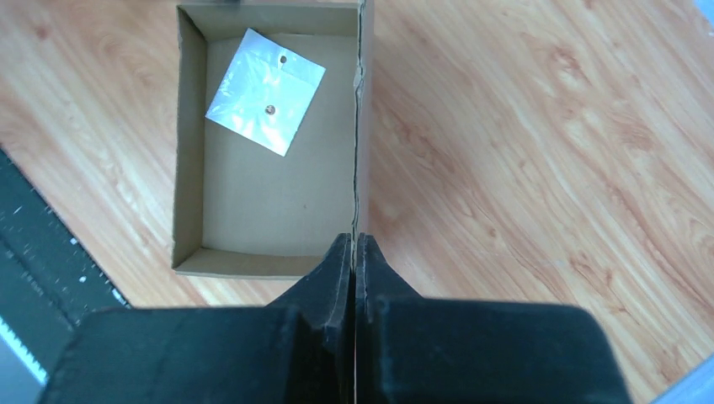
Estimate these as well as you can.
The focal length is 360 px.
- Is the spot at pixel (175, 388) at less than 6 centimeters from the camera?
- Yes.
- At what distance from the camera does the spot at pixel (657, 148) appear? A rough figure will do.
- ~40 centimeters.
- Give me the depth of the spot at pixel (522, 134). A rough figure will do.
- ~40 centimeters.
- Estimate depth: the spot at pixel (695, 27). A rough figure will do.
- ~40 centimeters.
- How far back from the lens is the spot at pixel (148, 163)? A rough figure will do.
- ~40 centimeters.
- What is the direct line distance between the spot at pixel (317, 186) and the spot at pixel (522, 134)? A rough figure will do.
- ~24 centimeters.
